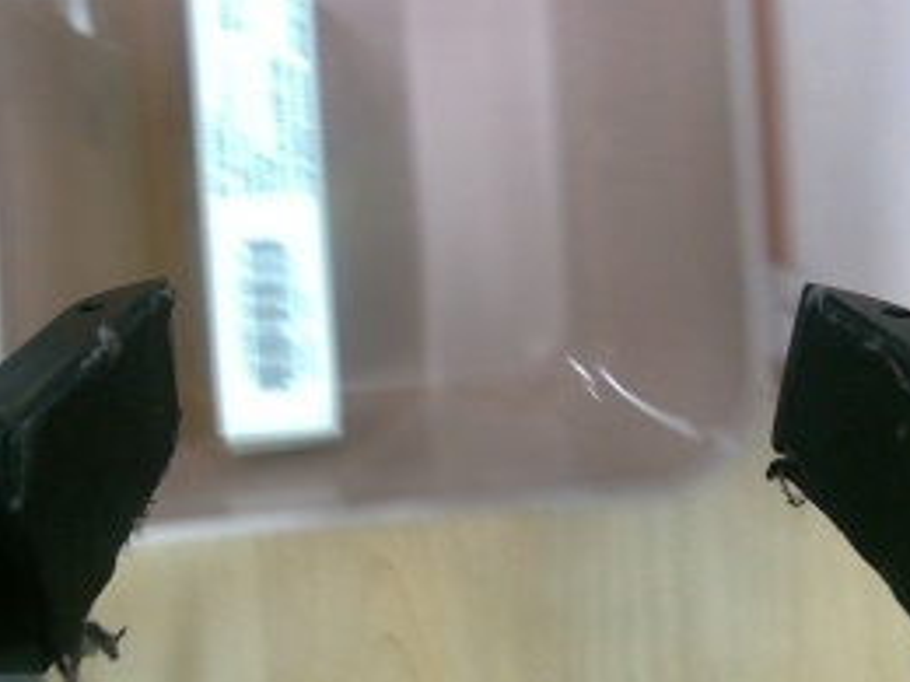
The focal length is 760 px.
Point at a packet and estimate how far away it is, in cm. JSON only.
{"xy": [264, 169], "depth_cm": 18.4}
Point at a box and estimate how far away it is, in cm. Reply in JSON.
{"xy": [572, 131], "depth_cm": 28.0}
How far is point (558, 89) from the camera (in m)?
0.279
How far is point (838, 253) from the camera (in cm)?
28.4
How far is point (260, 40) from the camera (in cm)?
18.4
